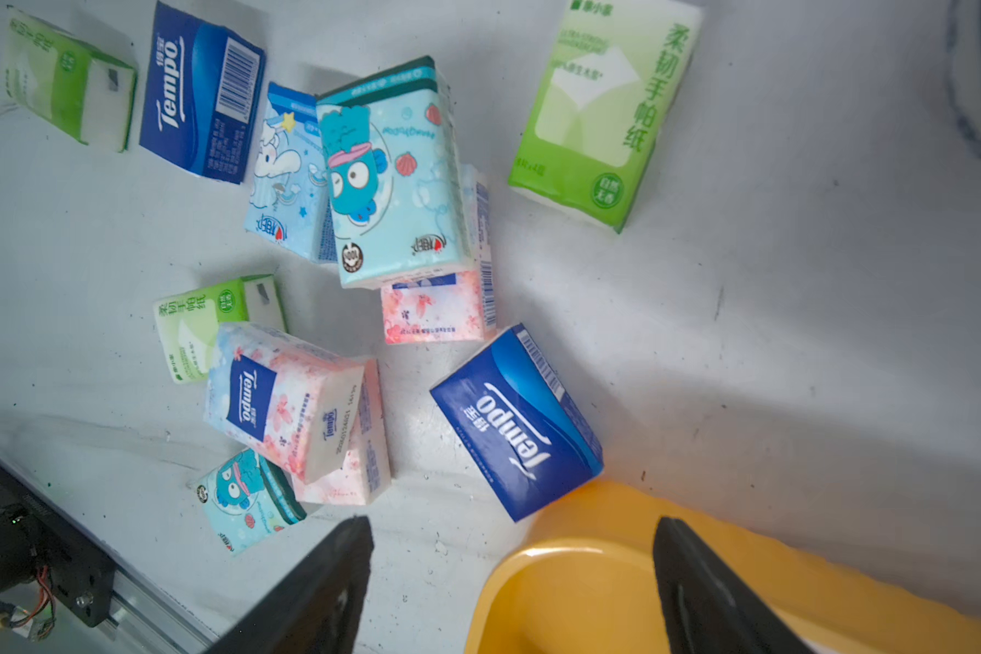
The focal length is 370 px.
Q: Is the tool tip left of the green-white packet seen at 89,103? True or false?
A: False
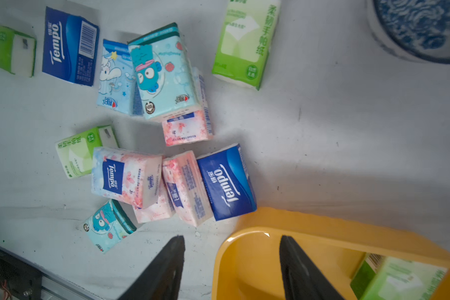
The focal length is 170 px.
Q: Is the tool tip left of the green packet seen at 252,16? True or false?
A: True
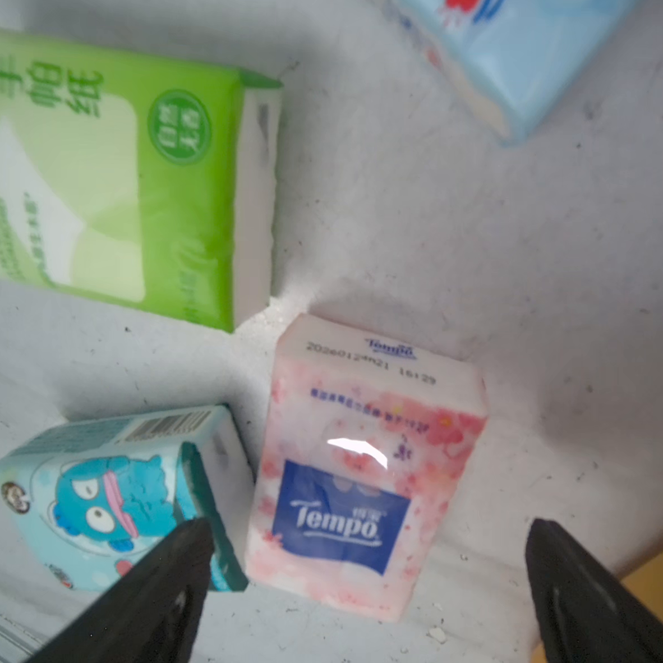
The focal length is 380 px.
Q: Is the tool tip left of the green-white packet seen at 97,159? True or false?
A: False
